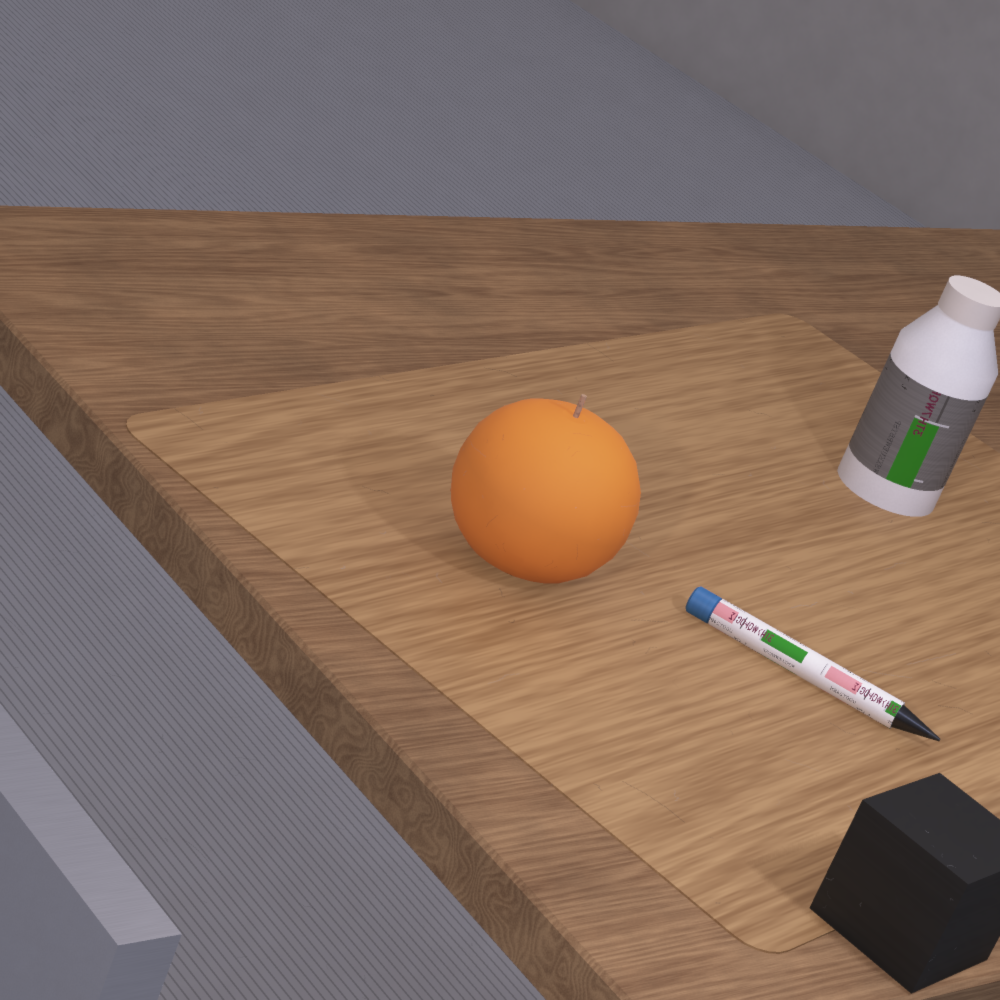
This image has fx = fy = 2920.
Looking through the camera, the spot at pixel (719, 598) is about 1.2 metres away.
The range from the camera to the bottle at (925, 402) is 1.4 metres.
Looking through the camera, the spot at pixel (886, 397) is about 1.4 metres away.
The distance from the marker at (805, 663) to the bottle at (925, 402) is 0.2 metres.
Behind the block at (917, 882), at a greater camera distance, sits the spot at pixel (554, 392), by 0.4 metres.
